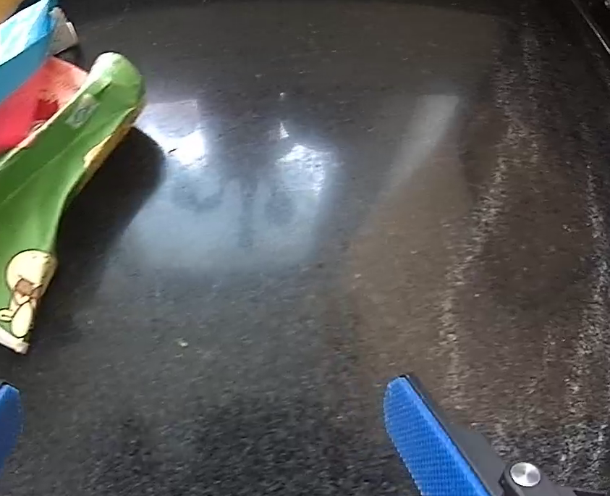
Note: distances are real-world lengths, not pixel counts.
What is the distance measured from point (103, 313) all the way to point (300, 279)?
10.6 centimetres

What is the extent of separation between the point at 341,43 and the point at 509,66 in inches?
5.46

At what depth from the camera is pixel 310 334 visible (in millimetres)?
223

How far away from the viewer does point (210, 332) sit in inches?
8.61

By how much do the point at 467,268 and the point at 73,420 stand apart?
0.744 ft

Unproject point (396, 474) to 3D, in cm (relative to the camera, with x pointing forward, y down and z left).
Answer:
(19.9, 10.9, -5.0)

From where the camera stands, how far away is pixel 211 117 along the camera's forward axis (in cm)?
26.9

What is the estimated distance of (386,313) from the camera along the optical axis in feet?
0.753

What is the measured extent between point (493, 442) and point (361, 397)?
7.9 cm

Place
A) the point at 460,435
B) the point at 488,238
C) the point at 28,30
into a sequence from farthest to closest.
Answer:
the point at 488,238, the point at 28,30, the point at 460,435

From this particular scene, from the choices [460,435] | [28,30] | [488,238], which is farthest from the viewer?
[488,238]

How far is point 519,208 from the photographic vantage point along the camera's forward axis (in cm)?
26.1

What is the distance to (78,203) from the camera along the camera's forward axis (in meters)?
0.240

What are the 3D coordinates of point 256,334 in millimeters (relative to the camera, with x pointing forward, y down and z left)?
(220, 43, 24)

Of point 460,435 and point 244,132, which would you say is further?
point 244,132

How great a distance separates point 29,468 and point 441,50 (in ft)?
1.265

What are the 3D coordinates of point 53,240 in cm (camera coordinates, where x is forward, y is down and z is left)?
(20.0, -0.4, 12.6)

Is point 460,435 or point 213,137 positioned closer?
point 460,435

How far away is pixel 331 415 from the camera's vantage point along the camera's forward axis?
0.208m

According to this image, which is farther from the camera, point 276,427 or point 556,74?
point 556,74

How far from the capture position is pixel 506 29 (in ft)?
1.087

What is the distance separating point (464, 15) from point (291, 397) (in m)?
0.331

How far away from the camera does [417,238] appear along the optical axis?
0.811 ft
